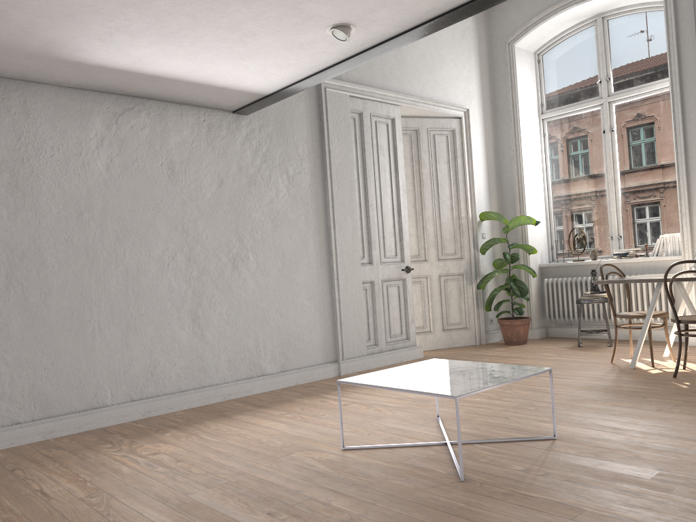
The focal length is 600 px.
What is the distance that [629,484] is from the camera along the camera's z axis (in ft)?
8.54

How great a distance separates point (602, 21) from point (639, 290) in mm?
3285

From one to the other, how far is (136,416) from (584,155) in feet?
19.7

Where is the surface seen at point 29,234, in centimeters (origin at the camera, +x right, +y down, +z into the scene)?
(-218, -21, 412)

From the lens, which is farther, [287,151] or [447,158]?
[447,158]

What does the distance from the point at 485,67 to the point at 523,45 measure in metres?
0.53

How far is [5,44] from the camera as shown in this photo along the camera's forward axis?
3.52 m

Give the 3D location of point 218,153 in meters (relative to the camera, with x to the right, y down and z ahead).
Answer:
(-1.10, -0.96, 5.14)

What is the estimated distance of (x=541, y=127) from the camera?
26.0ft

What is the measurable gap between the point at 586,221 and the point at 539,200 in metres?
0.65

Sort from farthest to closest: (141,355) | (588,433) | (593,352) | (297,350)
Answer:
(593,352) > (297,350) > (141,355) > (588,433)

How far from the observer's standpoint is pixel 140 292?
462cm

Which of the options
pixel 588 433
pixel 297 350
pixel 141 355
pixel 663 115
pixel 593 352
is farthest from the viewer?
pixel 663 115

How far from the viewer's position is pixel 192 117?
4991mm

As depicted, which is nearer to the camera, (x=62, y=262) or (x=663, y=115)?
(x=62, y=262)

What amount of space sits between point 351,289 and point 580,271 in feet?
10.3

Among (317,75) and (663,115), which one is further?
(663,115)

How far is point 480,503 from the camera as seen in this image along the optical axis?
2506 millimetres

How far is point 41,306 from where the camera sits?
4.15 meters

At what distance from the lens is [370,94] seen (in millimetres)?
6386

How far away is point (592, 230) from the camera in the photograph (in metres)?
7.53

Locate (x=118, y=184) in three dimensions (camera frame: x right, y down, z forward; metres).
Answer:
(-1.73, -0.62, 4.55)

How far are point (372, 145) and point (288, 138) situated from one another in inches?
44.3
